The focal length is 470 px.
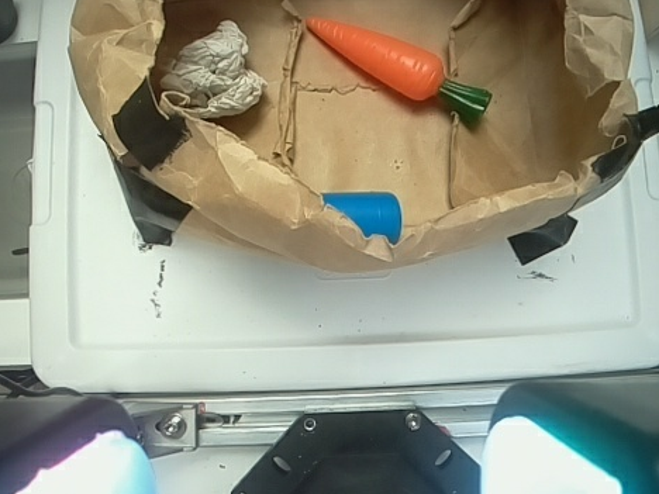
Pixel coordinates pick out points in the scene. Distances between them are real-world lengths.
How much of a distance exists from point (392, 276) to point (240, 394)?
0.12 metres

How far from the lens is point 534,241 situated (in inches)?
11.09

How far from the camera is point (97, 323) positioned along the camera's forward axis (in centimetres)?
27.7

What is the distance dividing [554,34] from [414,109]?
96mm

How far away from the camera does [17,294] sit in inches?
11.54

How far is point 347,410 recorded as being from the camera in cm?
27.0

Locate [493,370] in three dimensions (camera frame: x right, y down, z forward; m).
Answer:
(0.099, 0.074, 0.281)

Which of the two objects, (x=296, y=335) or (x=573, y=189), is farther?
(x=296, y=335)

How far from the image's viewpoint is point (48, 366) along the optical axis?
0.886 feet

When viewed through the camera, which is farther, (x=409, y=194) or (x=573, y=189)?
(x=409, y=194)

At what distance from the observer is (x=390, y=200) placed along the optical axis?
0.27 metres

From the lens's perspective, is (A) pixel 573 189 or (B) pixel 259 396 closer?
(A) pixel 573 189

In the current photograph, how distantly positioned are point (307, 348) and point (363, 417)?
0.05 meters

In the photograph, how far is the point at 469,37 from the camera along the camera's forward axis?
0.980 feet

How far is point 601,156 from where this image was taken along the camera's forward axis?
0.17 meters

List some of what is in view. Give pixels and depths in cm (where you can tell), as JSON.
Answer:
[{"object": "brown bag", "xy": [296, 221], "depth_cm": 16.8}, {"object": "white tray", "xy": [368, 318], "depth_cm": 28.3}, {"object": "blue cylinder", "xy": [368, 214]}, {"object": "carrot", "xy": [386, 58], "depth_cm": 28.5}]

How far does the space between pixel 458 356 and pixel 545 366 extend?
5.4cm

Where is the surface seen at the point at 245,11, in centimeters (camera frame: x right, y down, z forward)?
(-5.4, -15.3, 29.8)
